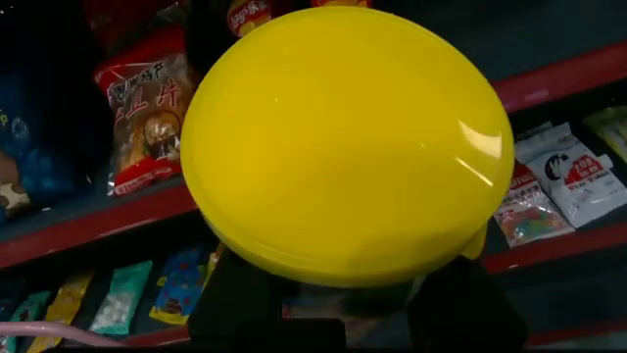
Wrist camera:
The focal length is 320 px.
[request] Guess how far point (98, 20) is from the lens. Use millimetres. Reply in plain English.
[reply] Point (98, 20) appears at a camera distance of 584 millimetres.
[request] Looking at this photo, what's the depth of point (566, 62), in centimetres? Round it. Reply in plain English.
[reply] In this image, the depth of point (566, 62) is roughly 37 centimetres.
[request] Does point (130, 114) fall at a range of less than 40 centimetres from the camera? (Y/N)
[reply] N
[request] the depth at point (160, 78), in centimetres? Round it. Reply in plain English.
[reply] Measured from the camera, point (160, 78) is 51 centimetres away.
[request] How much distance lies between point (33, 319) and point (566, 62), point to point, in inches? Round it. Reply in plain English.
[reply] Point (33, 319) and point (566, 62) are 54 inches apart.
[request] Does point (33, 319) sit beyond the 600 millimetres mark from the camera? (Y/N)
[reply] Y
